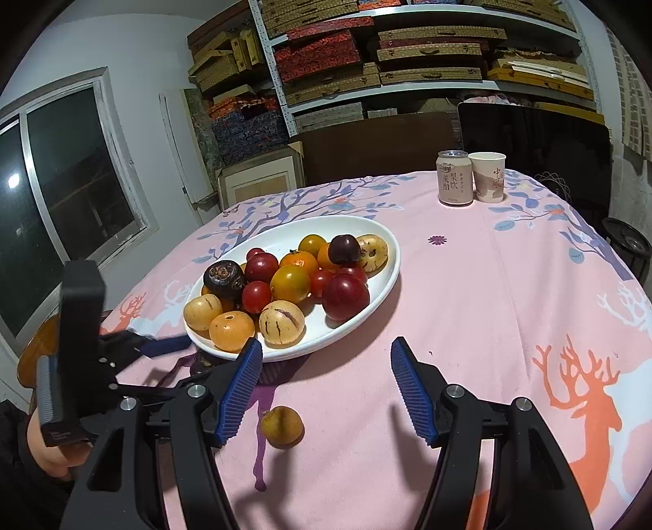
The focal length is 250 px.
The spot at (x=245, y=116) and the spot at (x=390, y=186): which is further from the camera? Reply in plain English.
That's the spot at (x=245, y=116).

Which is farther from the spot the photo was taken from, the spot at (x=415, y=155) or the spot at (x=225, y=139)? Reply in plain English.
Probably the spot at (x=225, y=139).

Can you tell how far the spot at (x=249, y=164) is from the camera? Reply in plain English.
Maybe 137.3 centimetres.

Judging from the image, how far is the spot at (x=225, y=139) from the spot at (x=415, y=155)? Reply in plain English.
My estimate is 126.0 centimetres.

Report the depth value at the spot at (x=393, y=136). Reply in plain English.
110.5 centimetres or so.

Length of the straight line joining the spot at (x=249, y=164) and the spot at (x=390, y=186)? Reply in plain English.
It's about 117.0 centimetres.

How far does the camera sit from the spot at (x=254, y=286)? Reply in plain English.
Maybe 22.8 centimetres.

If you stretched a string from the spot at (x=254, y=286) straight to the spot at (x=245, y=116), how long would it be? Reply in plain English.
It comes to 164.7 centimetres.

